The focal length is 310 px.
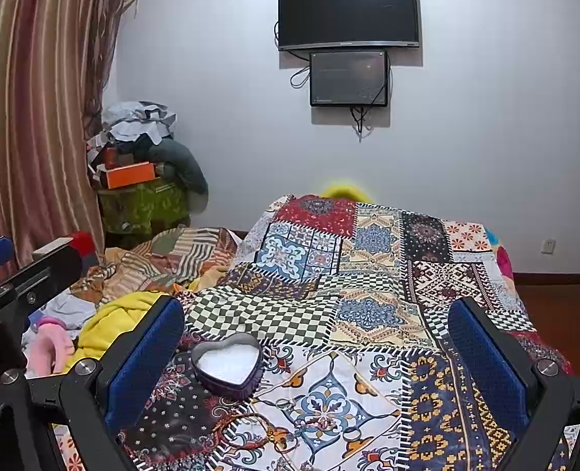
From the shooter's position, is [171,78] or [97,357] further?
[171,78]

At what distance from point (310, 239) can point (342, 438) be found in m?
0.61

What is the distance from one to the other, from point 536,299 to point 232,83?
7.146ft

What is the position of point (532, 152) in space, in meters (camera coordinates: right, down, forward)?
(1.275, -0.419, 1.258)

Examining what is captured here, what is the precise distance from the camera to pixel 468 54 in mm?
1202

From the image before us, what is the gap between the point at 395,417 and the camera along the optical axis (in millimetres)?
316

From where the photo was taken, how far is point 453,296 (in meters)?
0.66

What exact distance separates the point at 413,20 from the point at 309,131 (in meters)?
0.82

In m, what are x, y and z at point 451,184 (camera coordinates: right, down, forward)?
(0.847, -0.260, 1.484)

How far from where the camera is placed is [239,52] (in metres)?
1.58

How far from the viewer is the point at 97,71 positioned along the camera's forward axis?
169.6 centimetres

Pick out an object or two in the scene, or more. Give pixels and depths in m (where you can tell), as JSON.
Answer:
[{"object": "heart tin", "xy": [228, 366], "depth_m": 0.404}, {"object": "busy quilt", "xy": [374, 283], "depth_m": 0.688}, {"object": "thin cord necklace", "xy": [267, 434]}]

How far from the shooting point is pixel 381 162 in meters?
1.57

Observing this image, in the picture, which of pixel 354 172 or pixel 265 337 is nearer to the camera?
pixel 265 337

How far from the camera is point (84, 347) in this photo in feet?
1.78

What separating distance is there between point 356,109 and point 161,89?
128.4cm

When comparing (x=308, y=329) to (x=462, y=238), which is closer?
(x=308, y=329)

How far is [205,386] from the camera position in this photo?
387 millimetres
